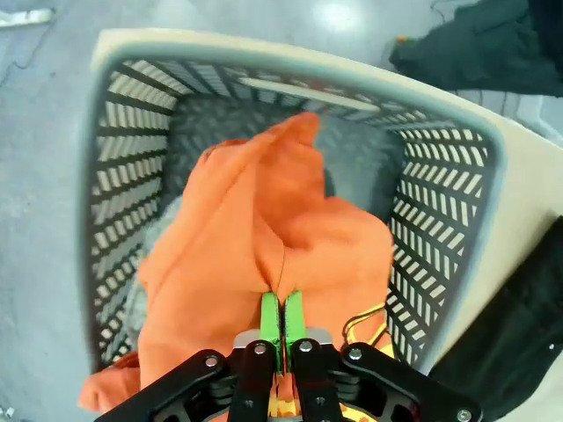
Question: Would you say the floor @ x=339, y=16 is behind pixel x=22, y=327, depth-wise, from the camera's view?
Answer: no

Question: Please estimate how far pixel x=47, y=323 lies from the floor @ x=339, y=16.
Answer: 1958 millimetres

Question: Need depth of pixel x=528, y=190 from the camera.
Answer: 283 millimetres

